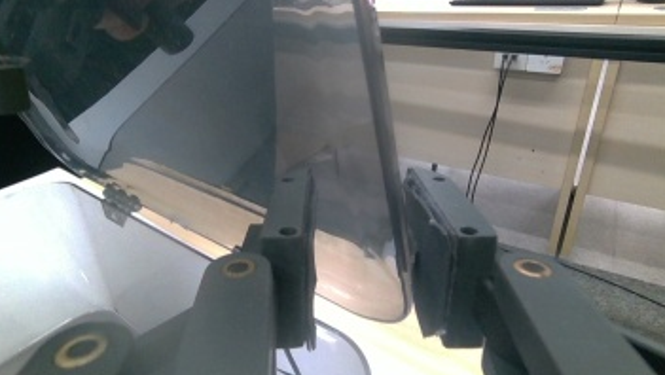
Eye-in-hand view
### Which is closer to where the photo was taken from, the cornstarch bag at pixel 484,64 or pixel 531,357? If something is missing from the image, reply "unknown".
unknown

### Distance from camera to the lid at pixel 209,74: does it exceed 1.9 inches? Write 1 for yes and 0 for no. If something is missing from the image, reply "unknown".
1

